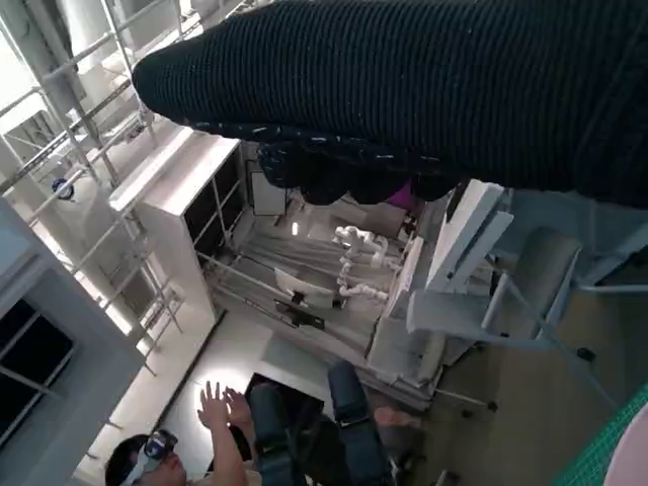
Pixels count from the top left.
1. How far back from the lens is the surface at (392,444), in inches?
151.0 in
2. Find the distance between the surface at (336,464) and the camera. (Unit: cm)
249.1 cm
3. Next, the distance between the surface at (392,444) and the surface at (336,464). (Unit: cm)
156.2 cm
